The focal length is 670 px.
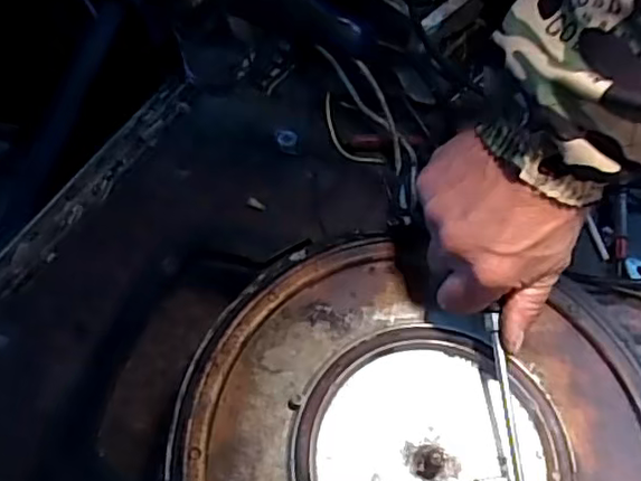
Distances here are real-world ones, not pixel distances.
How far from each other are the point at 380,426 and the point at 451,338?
0.072m

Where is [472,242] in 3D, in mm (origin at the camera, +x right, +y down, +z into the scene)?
(85, 1, 384)

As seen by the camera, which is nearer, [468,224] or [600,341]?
[468,224]

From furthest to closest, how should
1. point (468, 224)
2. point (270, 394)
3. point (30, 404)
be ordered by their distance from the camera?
point (30, 404), point (270, 394), point (468, 224)

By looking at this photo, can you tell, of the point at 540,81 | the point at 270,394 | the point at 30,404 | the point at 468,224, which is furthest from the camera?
the point at 30,404

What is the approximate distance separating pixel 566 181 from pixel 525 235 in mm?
36

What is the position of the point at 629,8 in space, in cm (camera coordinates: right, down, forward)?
(14.4, -10.9, 32.1)

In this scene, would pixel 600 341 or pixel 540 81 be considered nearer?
pixel 540 81

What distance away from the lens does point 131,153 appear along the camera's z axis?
23.36 inches

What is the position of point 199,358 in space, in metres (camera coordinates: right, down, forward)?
(-0.077, 0.075, 0.426)

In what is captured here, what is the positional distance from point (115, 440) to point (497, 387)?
266 mm

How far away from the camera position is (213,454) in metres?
0.407

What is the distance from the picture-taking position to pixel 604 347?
1.476 feet

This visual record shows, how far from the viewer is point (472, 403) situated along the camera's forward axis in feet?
1.424

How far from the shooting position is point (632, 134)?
13.72 inches

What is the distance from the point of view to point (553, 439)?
1.375 ft

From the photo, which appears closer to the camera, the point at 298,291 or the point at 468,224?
the point at 468,224

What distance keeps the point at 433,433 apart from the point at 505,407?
1.95 inches

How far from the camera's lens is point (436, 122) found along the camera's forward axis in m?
0.593

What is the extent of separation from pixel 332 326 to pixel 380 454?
0.086 metres

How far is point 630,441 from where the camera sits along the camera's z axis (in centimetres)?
42.9

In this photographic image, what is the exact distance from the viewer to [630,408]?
436 millimetres

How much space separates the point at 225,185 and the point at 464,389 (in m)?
0.261
